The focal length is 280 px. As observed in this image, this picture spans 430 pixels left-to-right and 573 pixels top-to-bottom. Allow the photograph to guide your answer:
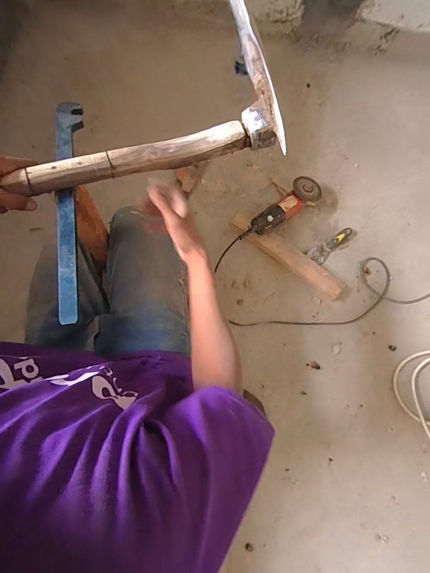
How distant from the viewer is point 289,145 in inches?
40.37

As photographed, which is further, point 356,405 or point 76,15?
point 76,15

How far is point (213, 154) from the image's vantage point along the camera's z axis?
460mm

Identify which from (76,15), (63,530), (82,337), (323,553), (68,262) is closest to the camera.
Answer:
(63,530)

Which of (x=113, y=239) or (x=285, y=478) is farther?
(x=285, y=478)

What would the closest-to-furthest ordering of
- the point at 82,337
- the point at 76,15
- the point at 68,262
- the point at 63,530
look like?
the point at 63,530, the point at 68,262, the point at 82,337, the point at 76,15

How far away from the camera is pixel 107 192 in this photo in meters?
1.05

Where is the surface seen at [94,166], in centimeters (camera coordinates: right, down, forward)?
(-17.5, -17.5, 41.2)

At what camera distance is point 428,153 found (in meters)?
1.06

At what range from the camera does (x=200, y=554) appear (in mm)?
154

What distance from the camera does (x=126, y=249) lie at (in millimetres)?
635

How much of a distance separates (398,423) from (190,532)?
918 millimetres

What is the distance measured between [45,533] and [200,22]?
4.986 ft

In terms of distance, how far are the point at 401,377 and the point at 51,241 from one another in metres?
1.17

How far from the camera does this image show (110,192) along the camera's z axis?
3.434ft

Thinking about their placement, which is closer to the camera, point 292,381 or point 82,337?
point 82,337

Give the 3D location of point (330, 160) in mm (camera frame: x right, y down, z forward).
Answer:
(423, -460, 1037)

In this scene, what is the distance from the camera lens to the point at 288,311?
903 mm

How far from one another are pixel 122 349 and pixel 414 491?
91.1cm

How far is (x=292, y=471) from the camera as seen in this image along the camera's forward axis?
799 millimetres

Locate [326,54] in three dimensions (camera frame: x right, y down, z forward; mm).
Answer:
(428, -890, 1089)

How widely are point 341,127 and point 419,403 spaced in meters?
0.99

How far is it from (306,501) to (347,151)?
114.7 cm
